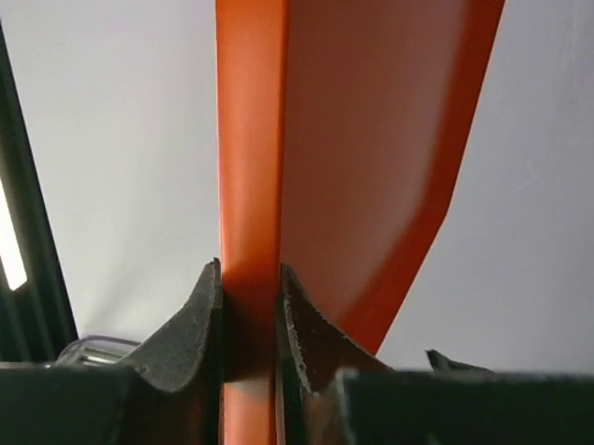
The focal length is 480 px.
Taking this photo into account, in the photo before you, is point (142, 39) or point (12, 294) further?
point (12, 294)

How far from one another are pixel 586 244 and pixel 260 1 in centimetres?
63.8

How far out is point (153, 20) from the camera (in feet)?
1.904

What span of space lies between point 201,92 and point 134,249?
0.302 m

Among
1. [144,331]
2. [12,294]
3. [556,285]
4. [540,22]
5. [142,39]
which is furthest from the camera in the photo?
[12,294]

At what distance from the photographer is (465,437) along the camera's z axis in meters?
0.032

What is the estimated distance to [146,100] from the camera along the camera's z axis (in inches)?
25.03

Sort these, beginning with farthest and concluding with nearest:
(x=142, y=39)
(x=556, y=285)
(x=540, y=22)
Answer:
(x=556, y=285) > (x=142, y=39) > (x=540, y=22)

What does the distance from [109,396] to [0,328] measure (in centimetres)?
245.5

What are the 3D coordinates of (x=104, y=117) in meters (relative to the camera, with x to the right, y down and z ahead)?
(-0.278, -0.151, 0.662)

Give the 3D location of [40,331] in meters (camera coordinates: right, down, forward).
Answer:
(-1.293, 0.549, 2.319)

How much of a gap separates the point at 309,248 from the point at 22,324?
8.021ft

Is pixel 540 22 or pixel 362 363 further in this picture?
pixel 540 22

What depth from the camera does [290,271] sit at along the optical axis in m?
0.136

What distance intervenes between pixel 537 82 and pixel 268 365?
0.526 m

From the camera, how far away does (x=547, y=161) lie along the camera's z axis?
1.873 ft

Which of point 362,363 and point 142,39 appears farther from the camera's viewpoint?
point 142,39

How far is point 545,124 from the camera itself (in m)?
0.552

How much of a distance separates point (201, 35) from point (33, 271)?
203.6cm

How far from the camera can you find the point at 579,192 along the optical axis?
580 millimetres

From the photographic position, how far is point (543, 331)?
0.682 metres

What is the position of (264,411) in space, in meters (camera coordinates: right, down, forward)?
(-0.009, 0.050, 0.128)

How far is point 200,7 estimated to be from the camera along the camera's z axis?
56.3 centimetres
